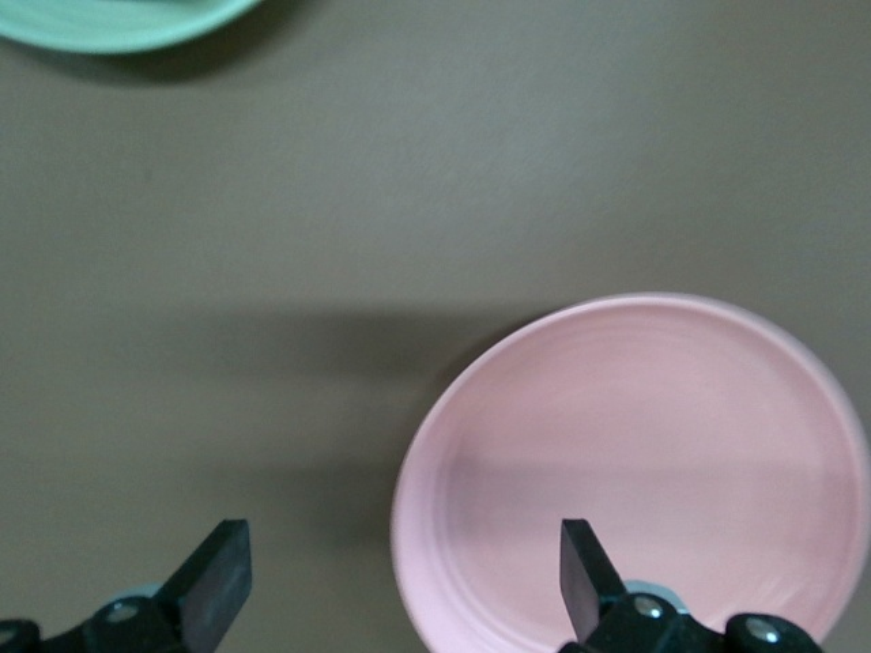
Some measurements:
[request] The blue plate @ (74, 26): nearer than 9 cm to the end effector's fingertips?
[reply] nope
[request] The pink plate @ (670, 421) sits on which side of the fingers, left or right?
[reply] right
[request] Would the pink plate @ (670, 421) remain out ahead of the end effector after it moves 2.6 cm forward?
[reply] yep
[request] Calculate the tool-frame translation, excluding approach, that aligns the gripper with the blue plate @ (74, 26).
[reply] 11.8 cm to the left; 16.7 cm up
